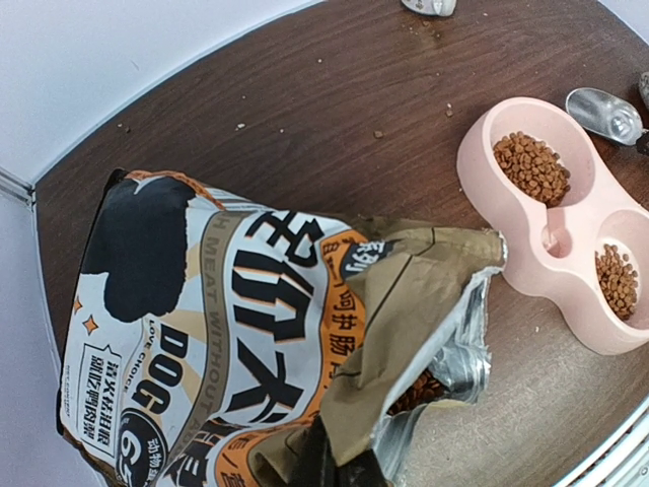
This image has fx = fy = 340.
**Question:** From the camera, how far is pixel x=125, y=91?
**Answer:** 43.2 cm

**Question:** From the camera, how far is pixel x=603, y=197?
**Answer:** 26.0 cm

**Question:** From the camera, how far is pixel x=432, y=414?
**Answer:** 27.8 cm

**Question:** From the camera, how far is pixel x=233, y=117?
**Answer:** 39.3 cm

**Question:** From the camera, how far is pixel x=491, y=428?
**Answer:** 26.6 cm

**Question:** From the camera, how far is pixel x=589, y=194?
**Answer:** 26.3 cm

